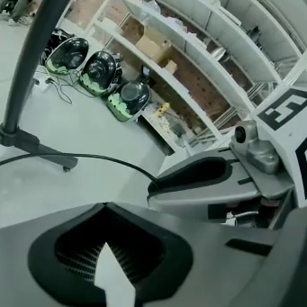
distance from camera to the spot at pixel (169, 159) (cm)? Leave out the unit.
133.4
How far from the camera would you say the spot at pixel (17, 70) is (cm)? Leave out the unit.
16.5
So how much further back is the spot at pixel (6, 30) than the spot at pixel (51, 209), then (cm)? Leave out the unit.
14.9
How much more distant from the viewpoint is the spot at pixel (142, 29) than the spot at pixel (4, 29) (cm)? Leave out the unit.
108.3
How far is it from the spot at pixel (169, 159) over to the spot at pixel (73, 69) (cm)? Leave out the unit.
122.8
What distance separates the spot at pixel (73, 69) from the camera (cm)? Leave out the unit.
92.9
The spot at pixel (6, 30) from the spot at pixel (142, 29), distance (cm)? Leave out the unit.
187.6
